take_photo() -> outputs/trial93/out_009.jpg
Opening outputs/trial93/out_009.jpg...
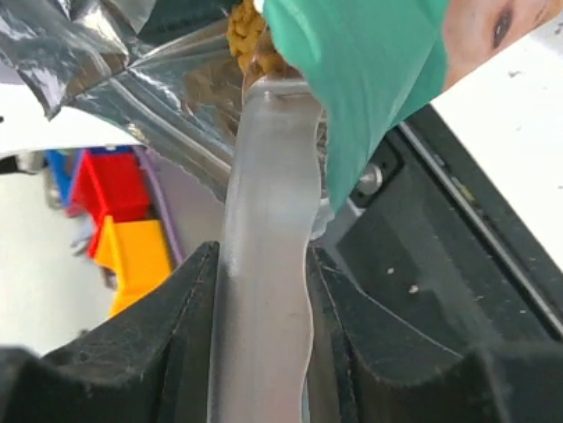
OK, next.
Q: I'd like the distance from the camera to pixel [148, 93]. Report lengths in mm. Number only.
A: 180
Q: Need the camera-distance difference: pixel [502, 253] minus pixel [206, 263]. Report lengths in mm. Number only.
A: 292
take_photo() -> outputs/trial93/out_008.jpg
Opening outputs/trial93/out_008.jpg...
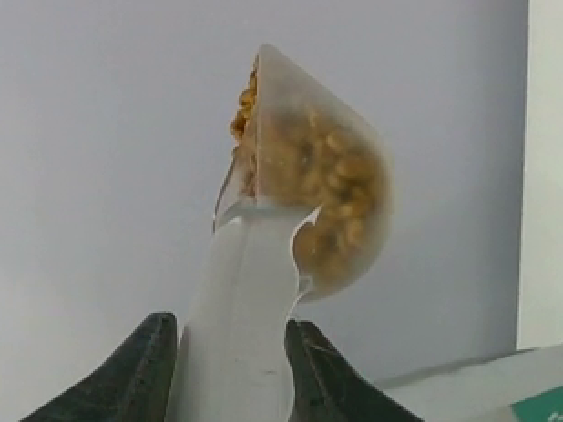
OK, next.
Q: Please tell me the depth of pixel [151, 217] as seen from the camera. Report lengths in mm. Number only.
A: 756
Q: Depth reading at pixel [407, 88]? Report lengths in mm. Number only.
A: 741
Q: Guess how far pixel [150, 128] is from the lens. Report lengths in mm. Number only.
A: 733
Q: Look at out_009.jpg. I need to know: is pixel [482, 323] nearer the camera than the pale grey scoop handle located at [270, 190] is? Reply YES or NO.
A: NO
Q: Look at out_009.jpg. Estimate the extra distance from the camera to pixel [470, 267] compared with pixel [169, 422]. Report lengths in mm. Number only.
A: 368
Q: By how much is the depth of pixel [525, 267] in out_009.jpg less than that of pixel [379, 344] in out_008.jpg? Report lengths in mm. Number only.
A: 410
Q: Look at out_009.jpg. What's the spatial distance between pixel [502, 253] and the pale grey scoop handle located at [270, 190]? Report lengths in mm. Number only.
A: 333
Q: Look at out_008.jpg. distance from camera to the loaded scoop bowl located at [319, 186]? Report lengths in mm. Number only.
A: 172
